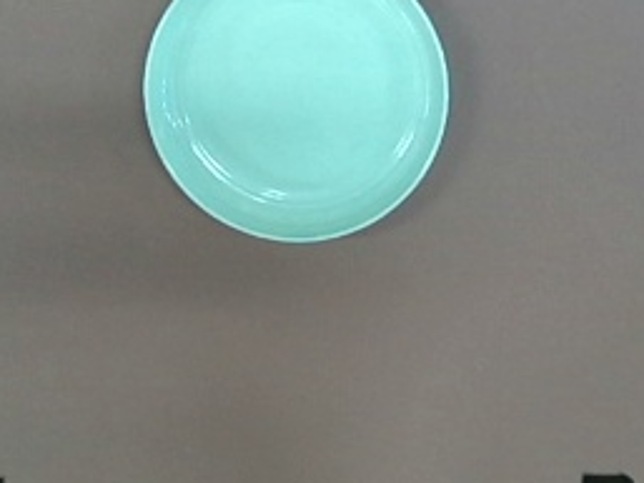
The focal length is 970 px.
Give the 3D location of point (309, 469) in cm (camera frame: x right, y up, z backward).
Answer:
(-0.8, -16.5, -73.1)

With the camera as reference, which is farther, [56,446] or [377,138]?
[56,446]

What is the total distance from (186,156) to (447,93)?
0.587 feet

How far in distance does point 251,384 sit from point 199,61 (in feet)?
0.77

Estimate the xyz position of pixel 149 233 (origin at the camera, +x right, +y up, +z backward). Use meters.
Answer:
(-0.120, 0.007, -0.687)

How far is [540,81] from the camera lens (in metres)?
0.64

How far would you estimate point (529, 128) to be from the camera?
646mm

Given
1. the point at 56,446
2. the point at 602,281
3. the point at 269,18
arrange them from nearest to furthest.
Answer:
the point at 269,18, the point at 602,281, the point at 56,446

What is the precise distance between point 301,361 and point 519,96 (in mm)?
243

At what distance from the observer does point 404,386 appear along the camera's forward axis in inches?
27.84

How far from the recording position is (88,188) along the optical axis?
26.79 inches

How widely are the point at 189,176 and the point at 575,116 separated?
262mm

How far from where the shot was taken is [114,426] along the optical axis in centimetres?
73.2

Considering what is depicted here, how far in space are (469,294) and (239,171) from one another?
0.18 m

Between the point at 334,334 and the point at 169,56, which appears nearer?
the point at 169,56

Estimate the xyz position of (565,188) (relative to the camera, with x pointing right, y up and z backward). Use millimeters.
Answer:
(166, 37, -656)

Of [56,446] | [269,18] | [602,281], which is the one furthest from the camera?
[56,446]

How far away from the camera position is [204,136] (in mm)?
657

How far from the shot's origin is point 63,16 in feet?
2.12

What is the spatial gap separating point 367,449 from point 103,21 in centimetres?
35.6

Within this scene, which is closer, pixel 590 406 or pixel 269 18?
pixel 269 18

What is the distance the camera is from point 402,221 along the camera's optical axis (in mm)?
671

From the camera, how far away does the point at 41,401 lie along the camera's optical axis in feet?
2.40
